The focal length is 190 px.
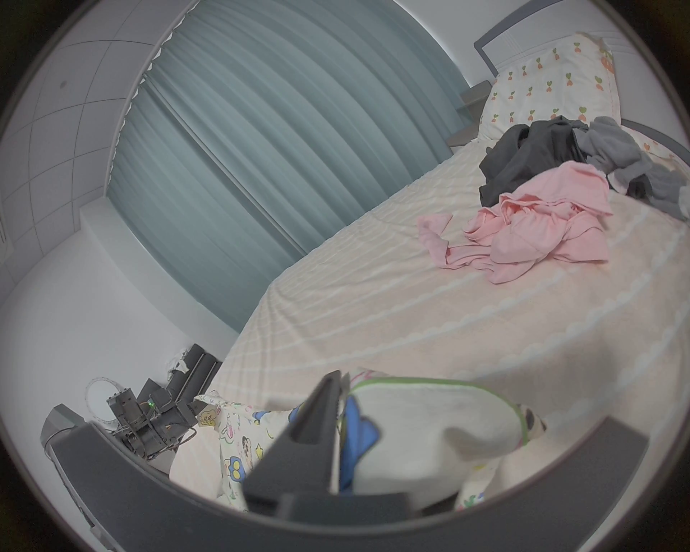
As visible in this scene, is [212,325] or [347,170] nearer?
[347,170]

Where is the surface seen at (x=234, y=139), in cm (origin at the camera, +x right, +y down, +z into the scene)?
(-77.7, -96.7, 101.3)

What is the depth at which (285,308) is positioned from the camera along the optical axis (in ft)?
2.526

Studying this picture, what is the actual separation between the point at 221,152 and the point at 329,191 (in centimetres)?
88.0

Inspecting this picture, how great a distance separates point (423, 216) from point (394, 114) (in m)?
0.909

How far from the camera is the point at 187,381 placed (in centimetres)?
146.3

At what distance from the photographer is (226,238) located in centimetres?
145.9

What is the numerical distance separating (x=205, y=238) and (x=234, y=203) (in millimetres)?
535

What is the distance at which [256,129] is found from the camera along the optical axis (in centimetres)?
97.7

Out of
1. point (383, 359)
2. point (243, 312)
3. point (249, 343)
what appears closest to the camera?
point (383, 359)

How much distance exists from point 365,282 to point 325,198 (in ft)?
3.102

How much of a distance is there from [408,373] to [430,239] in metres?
0.290

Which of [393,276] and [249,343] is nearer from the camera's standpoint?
[393,276]

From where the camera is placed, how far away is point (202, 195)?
4.083 ft

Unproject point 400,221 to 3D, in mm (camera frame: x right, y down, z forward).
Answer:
(197, -191, 618)

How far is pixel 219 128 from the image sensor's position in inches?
37.72

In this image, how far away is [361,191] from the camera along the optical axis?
1.184 m

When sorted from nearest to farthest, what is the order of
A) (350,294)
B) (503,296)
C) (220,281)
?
(503,296) < (350,294) < (220,281)

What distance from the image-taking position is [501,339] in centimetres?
17.5

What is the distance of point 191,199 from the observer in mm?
1266

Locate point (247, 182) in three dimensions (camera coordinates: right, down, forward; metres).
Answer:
(-0.713, -0.691, 1.184)

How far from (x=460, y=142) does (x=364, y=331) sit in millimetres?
1253
